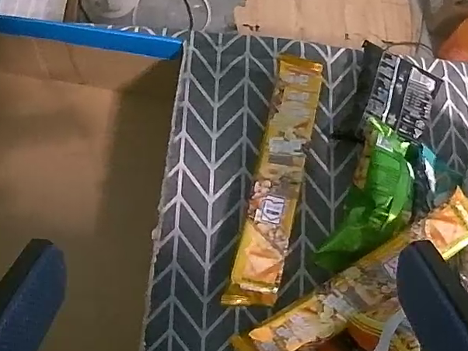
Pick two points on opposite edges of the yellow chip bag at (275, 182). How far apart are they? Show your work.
Real size ≈ 22.5 cm
Opposite edges: (247, 304), (305, 60)
Size in the image = √((305 - 247)² + (304 - 60)²) = 251 px
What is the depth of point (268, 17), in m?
1.321
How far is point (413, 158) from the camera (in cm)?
40.7
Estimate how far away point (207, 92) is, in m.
0.451
